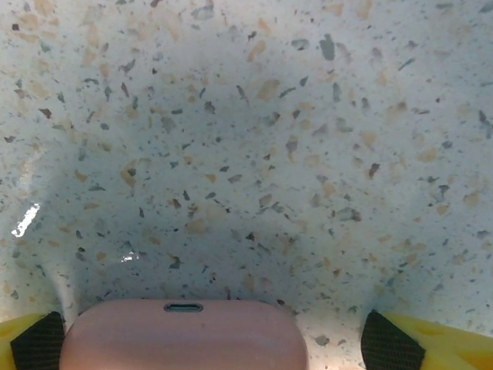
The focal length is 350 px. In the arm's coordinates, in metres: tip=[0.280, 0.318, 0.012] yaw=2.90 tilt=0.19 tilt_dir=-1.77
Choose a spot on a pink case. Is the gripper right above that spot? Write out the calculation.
Pink case: pixel (183, 358)
Spot straight below the gripper: (212, 330)
Gap right in the picture ≈ -0.006 m
Gap up in the picture ≈ 0.005 m (measured parallel to the ground, though from here the point appears below the landing spot)
Picture right, in the arm's axes = (cos(yaw), sin(yaw)) = (cos(2.90), sin(2.90)) = (-0.971, 0.239)
Picture up, in the arm's axes = (-sin(yaw), cos(yaw)) = (-0.239, -0.971)
Move = gap right · picture right + gap up · picture up = -0.006 · (-0.971, 0.239) + 0.005 · (-0.239, -0.971) = (0.005, -0.006) m
New position = tip + move = (0.280, 0.318) + (0.005, -0.006) = (0.285, 0.312) m
Length of the move = √(0.005² + (-0.006)²) = 0.008 m
Lined up (within 0.02 m)? 0.008 < 0.02, so yes
